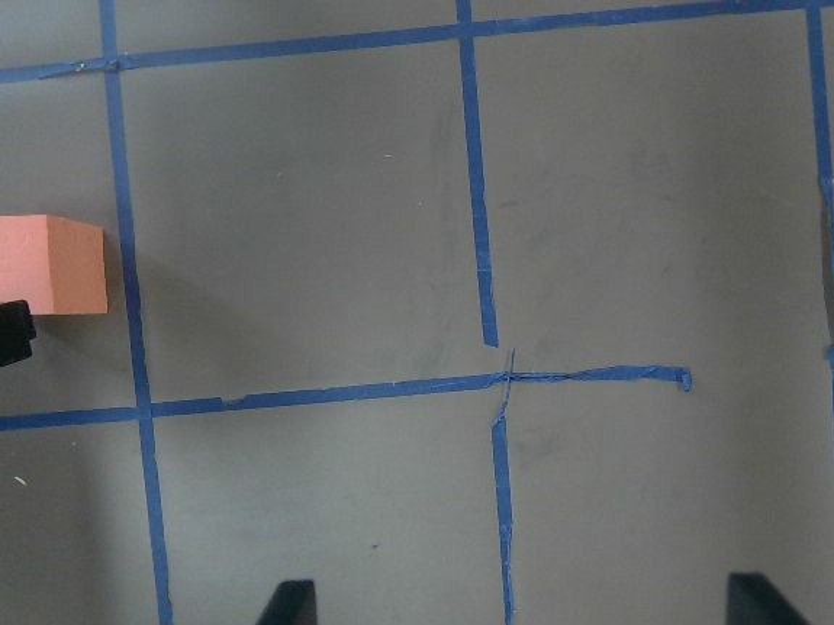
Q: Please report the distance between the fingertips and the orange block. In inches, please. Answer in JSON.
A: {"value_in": 14.7}
